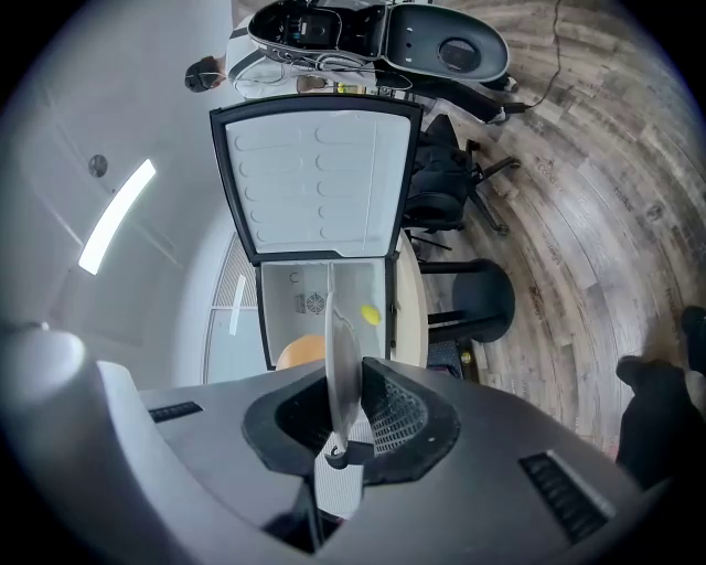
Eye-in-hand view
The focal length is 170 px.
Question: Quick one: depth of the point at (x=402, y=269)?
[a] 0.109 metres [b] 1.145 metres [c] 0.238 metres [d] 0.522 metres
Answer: [d]

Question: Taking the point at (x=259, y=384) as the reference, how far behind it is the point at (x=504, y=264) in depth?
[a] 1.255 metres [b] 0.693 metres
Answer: [b]

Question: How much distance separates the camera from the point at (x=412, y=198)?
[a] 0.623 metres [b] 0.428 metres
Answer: [a]

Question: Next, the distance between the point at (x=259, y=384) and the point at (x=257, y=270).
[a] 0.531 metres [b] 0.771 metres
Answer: [a]

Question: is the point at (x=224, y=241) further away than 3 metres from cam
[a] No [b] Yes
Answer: [a]

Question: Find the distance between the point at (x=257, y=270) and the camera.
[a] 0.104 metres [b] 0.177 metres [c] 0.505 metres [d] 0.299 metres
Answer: [c]

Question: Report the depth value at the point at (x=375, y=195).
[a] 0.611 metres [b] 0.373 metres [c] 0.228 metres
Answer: [b]

